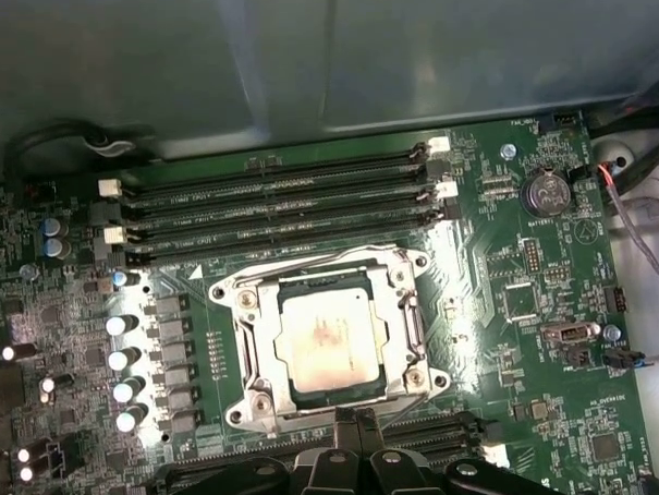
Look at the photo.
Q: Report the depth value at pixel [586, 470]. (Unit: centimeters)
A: 19.9 cm
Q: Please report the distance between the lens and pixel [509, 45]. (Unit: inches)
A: 5.7 in
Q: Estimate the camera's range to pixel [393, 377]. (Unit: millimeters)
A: 190 mm
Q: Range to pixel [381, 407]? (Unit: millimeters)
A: 195 mm
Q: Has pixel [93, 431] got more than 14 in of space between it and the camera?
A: no
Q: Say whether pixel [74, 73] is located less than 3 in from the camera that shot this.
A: no
